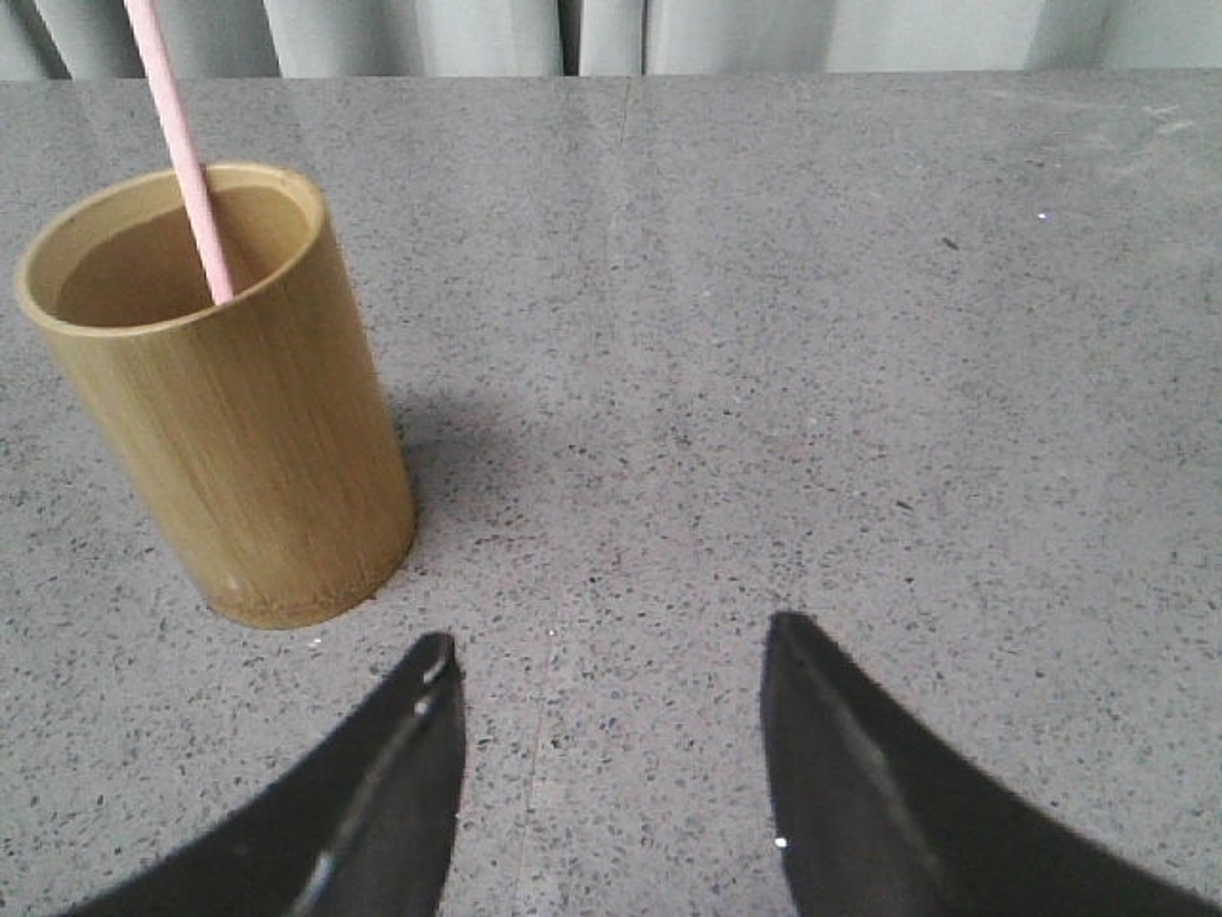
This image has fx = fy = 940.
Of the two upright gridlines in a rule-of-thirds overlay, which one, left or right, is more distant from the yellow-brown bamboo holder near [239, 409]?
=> right
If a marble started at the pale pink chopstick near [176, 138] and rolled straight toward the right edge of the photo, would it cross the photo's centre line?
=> yes
